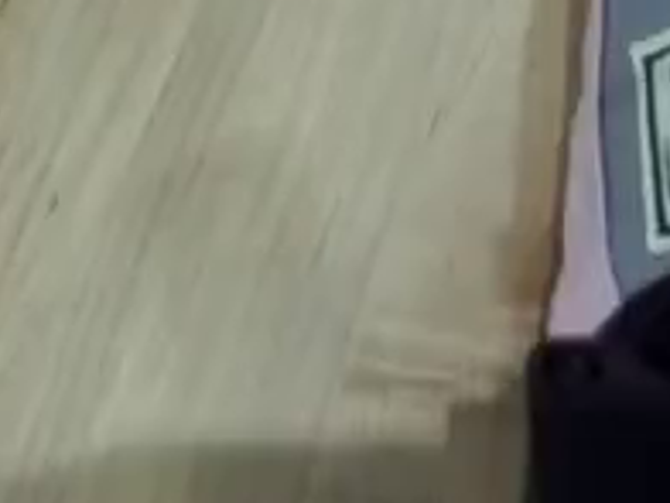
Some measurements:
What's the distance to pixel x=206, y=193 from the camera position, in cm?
Its depth is about 27.4cm.
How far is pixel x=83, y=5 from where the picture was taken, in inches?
That's 11.3in.
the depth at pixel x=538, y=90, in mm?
275mm or so.
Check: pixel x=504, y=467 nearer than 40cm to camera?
yes
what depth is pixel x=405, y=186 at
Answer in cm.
Maybe 27.2cm.
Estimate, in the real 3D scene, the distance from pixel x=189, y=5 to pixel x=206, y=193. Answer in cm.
I'd say 4.4cm.
